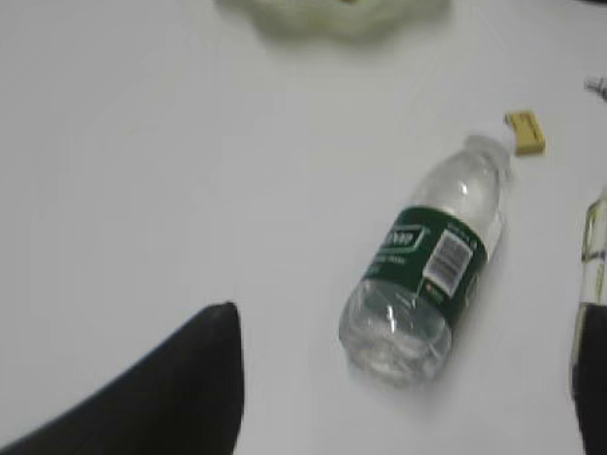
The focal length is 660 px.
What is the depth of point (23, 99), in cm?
48.0
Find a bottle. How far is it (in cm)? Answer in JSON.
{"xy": [408, 303], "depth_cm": 33.1}
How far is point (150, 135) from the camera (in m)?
0.46
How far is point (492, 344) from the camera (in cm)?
37.7
